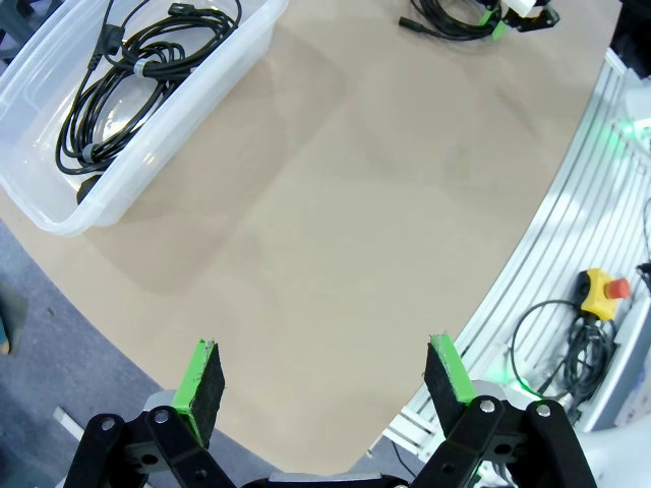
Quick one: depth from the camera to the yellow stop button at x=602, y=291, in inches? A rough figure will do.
21 inches
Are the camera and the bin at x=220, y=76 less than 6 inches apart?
no
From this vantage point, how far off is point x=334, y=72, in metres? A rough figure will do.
0.40 metres
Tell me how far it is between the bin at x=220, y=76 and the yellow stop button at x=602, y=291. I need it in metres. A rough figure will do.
0.69 metres
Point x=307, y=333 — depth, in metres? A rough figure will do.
0.39 metres
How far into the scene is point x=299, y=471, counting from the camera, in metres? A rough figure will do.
0.38 metres
